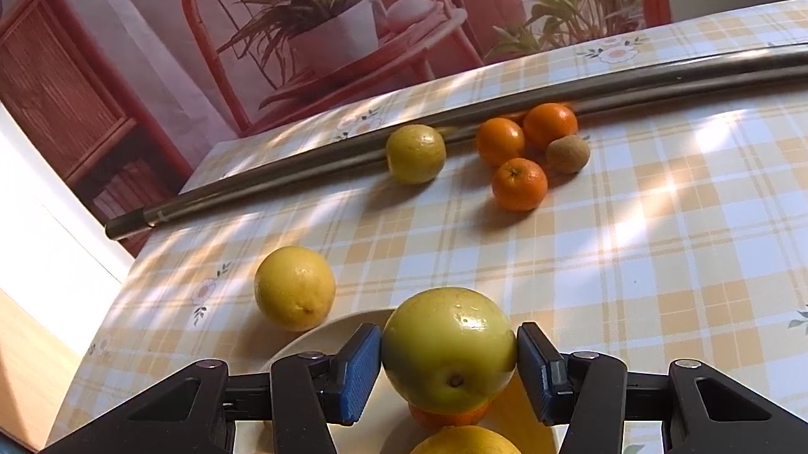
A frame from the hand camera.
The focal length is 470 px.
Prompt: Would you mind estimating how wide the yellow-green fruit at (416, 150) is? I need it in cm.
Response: 4.5

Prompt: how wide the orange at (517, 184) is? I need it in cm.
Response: 3.6

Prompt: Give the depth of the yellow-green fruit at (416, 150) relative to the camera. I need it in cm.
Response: 34.8

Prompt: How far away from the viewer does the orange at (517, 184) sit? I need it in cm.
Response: 29.6

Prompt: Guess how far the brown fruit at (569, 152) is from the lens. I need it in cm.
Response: 30.5

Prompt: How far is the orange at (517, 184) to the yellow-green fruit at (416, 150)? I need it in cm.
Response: 9.1

